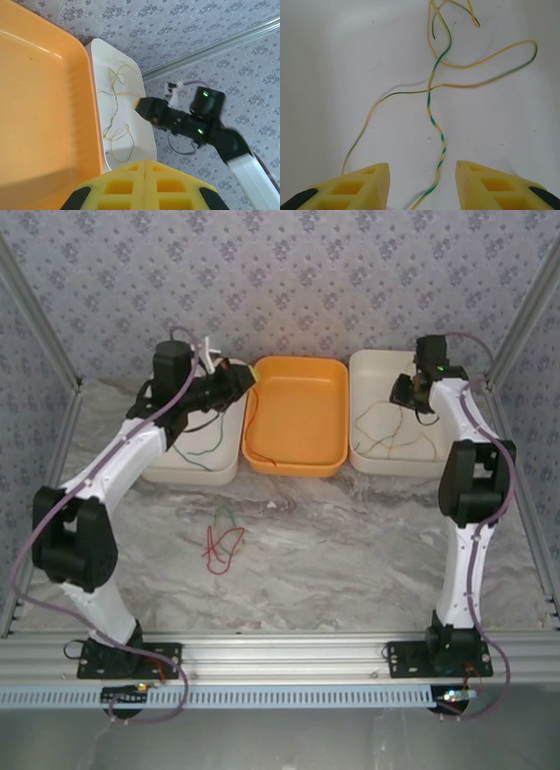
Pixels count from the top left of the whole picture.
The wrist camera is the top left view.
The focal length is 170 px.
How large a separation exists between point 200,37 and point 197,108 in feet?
1.140

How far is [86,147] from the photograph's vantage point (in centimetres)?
36.8

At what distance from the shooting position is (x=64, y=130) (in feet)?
1.236

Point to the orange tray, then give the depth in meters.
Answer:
(43,109), 0.350 meters

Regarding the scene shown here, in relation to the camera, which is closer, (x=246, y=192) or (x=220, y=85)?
(x=246, y=192)

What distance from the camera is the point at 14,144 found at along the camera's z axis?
28.8 centimetres

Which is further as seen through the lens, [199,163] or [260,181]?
[199,163]

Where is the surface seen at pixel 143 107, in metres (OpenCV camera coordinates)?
(0.004, 0.006, 0.431)

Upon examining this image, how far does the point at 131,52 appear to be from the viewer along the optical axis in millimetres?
605

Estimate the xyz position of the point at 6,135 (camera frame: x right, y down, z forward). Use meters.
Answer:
(-0.225, 0.050, 0.282)

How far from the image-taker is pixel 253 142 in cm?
62.9

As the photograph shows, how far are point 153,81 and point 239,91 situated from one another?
1.210 feet

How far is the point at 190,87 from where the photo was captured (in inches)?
29.41

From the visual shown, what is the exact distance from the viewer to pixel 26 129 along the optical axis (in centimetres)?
31.1

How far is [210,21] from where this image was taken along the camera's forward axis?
525 mm

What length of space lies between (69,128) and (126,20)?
29.7cm

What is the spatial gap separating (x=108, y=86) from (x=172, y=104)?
0.761 ft

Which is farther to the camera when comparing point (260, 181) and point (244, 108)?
point (244, 108)
